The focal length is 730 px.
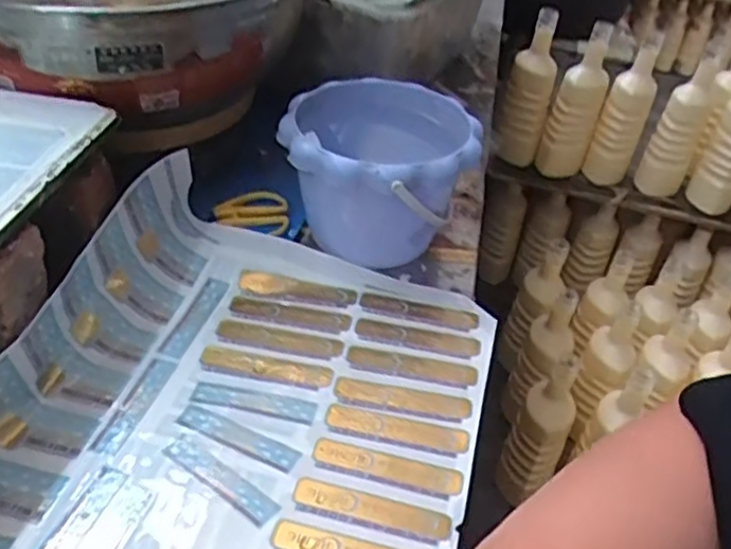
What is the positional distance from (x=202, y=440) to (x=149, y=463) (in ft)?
0.113

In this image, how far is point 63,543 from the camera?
39.3 cm

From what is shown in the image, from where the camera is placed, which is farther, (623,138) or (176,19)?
(623,138)

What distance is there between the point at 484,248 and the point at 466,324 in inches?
35.58

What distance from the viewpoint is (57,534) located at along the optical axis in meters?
0.397

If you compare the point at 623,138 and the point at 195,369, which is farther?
the point at 623,138

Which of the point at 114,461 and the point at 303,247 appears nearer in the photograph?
the point at 114,461

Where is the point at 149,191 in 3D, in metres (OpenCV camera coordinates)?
(-0.159, -0.061, 0.536)

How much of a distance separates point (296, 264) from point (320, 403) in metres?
0.139

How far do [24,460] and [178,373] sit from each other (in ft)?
0.354

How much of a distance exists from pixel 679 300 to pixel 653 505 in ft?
3.929

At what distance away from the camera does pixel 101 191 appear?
1.597 feet

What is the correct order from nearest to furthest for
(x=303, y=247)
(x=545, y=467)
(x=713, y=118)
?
(x=303, y=247), (x=545, y=467), (x=713, y=118)

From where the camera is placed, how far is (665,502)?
28.4cm

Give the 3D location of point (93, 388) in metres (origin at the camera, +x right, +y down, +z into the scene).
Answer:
(-0.179, 0.075, 0.477)

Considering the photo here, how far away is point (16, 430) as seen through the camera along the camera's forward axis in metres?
0.445

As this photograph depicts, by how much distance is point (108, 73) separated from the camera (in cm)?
49.8

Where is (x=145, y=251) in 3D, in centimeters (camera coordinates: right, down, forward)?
(-16.3, -1.7, 54.0)

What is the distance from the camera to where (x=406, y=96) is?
0.604 metres

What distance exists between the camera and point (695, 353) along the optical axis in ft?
3.869

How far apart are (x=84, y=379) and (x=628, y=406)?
29.32 inches

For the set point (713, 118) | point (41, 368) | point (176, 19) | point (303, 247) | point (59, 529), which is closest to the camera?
point (59, 529)

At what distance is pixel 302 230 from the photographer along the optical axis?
0.633m
